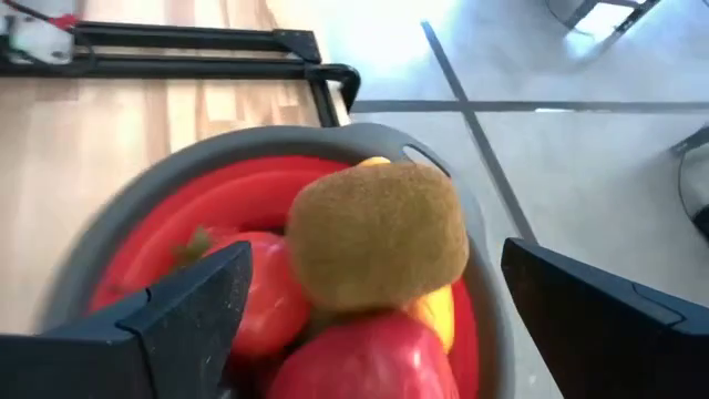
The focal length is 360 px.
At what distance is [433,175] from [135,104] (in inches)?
16.24

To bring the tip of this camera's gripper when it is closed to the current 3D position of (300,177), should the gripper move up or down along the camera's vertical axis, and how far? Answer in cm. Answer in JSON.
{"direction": "up", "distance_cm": 3.0}

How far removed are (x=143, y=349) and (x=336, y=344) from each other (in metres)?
0.081

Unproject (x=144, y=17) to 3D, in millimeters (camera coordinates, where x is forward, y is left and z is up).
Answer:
(483, 281, 245)

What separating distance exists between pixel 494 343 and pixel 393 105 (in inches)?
68.26

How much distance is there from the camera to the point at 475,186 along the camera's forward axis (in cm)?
170.1

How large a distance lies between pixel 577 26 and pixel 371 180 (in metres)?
3.503

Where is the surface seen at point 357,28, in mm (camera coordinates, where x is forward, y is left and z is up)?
(2051, -28, 968)

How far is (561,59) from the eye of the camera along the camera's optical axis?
2.508 m

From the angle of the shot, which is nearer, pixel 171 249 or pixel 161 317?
pixel 161 317

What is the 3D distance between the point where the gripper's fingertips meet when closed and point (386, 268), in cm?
2.8

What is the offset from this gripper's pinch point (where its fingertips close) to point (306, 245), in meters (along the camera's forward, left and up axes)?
(0.032, 0.029, 0.000)

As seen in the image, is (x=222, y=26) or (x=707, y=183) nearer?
(x=222, y=26)

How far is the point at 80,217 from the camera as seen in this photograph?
13.66 inches

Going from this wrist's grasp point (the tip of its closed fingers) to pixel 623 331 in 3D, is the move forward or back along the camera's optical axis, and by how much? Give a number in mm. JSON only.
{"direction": "back", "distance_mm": 44}

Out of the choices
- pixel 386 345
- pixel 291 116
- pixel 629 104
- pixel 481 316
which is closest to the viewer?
pixel 386 345

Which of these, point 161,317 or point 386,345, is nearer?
point 161,317

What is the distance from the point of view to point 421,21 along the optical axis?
226.1 centimetres

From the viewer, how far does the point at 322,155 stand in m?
0.207

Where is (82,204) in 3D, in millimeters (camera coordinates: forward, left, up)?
(353, 267, -7)

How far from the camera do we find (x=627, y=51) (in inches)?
112.12

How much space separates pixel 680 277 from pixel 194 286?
241.6cm

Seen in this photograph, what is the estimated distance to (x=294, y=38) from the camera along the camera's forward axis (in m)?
0.514

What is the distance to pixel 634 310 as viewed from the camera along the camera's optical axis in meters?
0.064

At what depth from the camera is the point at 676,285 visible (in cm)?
174.6

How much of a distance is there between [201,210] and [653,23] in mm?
4402

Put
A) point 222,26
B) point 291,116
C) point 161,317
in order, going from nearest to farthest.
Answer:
point 161,317 → point 291,116 → point 222,26
